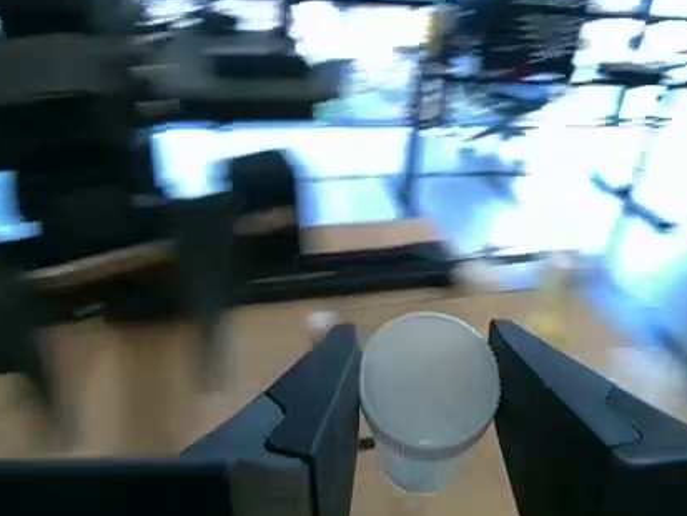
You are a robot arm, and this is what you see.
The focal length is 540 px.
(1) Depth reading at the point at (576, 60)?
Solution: 7.3 ft
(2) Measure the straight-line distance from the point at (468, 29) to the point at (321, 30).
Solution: 4.8 ft
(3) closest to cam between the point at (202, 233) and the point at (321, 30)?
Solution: the point at (202, 233)
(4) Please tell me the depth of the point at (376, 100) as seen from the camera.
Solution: 12.0 ft
